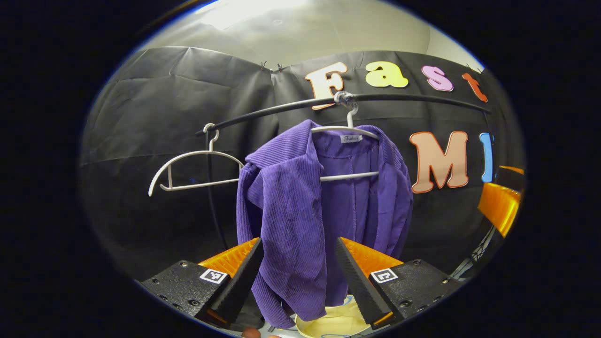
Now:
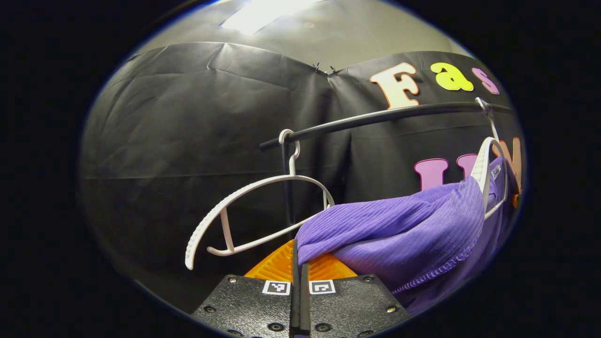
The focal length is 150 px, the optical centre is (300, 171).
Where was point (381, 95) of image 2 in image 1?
[311, 91]
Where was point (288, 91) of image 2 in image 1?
[229, 89]
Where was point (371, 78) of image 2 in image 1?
[306, 76]
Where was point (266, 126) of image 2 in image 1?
[205, 119]
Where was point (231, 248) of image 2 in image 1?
[171, 187]
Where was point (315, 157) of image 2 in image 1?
[243, 141]
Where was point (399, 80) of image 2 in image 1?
[329, 78]
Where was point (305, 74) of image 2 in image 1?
[250, 73]
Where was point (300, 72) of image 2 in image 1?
[245, 71]
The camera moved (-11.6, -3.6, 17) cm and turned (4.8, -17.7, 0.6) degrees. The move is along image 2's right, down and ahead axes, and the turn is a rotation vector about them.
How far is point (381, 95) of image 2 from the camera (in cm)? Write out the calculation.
Match in image 1: (311, 91)
Lens distortion: too large to triangulate
Estimated depth: about 58.8 cm
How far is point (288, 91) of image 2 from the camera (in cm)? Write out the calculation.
Match in image 1: (229, 89)
Lens distortion: too large to triangulate
Estimated depth: about 54.1 cm
